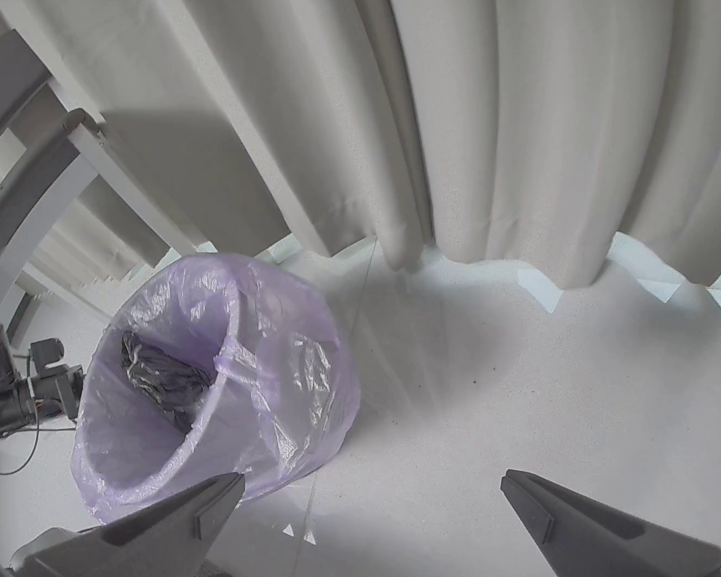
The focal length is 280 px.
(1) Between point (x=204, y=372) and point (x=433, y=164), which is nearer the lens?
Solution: Point (x=204, y=372).
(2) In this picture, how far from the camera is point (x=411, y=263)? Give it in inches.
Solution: Roughly 19.2 inches.
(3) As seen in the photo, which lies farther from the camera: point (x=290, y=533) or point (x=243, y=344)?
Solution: Point (x=290, y=533).
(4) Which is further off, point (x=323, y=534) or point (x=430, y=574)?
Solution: Point (x=323, y=534).
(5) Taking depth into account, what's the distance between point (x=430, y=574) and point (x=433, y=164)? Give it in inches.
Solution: Roughly 18.9 inches.
